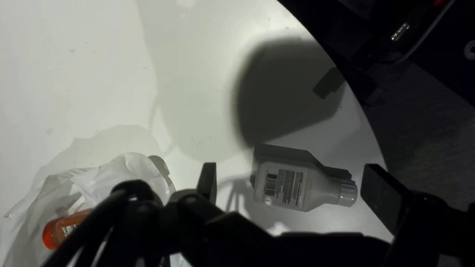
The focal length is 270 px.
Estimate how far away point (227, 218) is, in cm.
9.4
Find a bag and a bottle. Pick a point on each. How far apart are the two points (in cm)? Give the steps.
Bag: at (88, 182), depth: about 30.9 cm
Bottle: at (294, 185), depth: about 30.3 cm
Gap across the image: about 23.3 cm
Depth gap = 30.9 - 30.3 = 0.6 cm
Straight-line distance = sqrt(gap across the image^2 + depth gap^2) = sqrt(23.3^2 + 0.6^2) = 23.3 cm
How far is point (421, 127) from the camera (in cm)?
93.0
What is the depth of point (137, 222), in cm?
9.8
